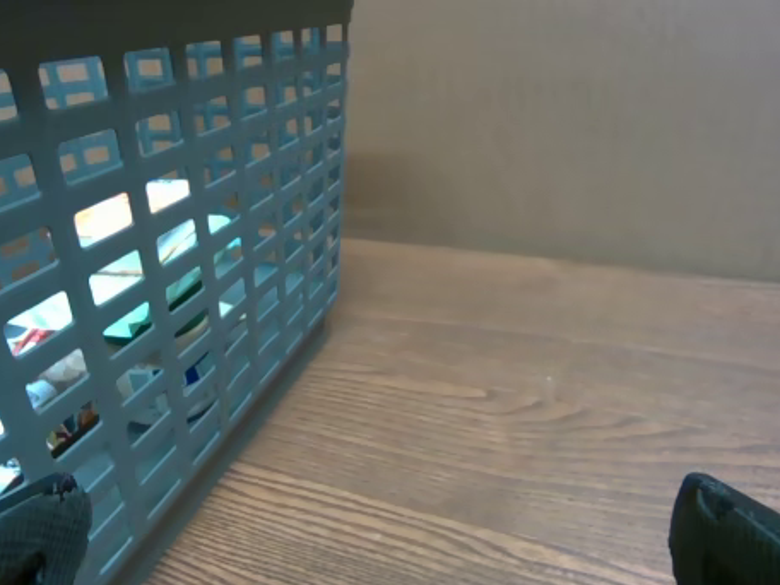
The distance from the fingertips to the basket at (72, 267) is 14.7 cm.
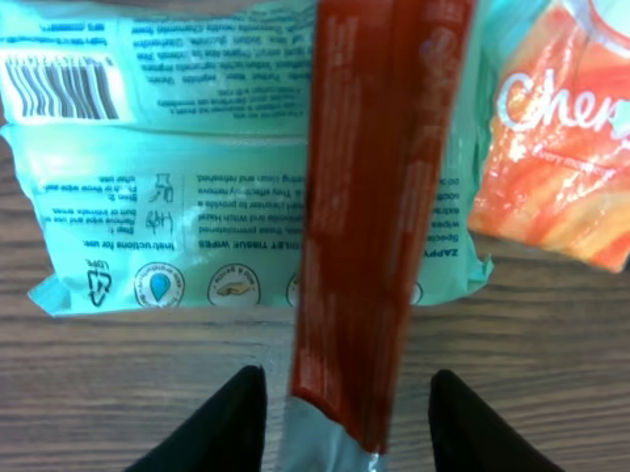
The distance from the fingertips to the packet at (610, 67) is 9.0 cm.
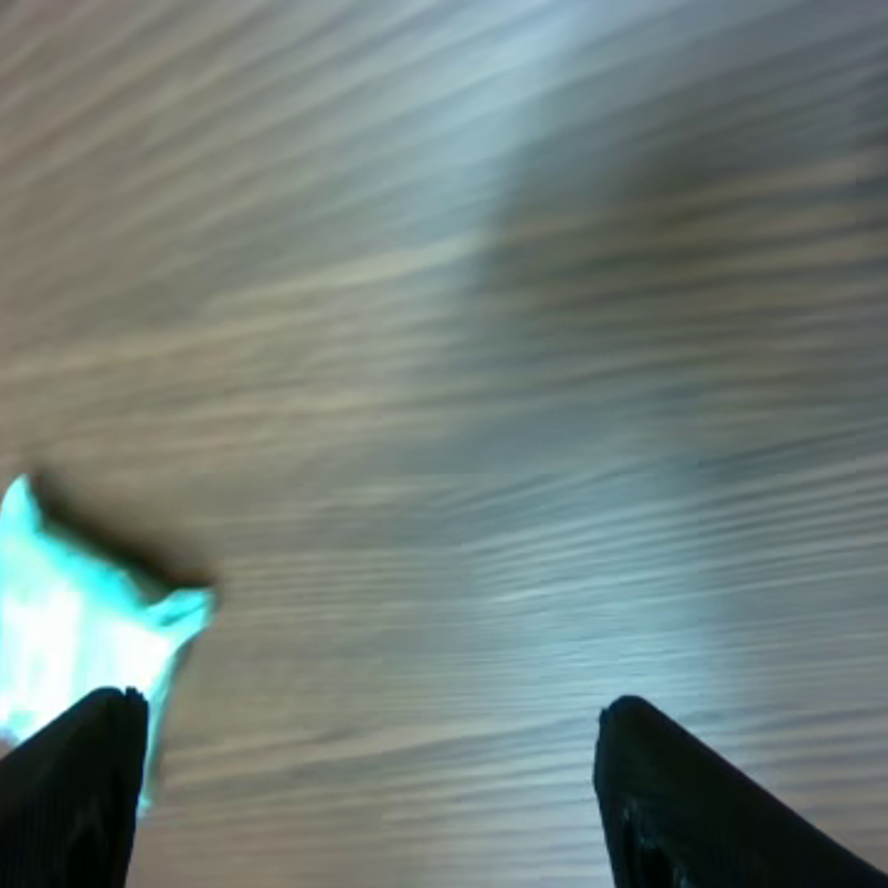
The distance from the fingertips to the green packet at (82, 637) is 20.9 cm.
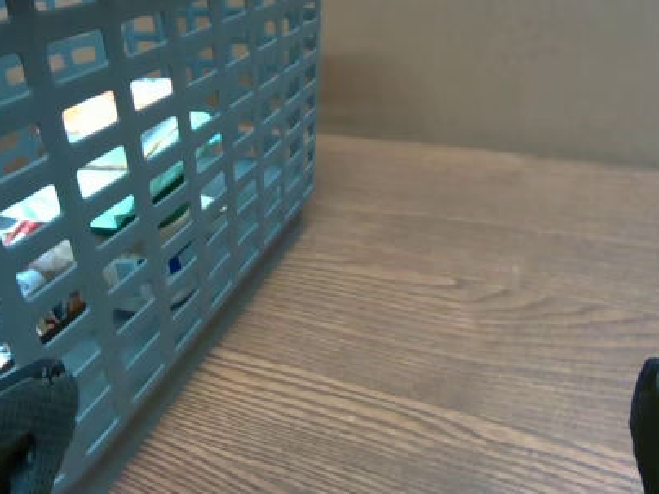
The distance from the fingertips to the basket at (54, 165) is 14.7 cm.
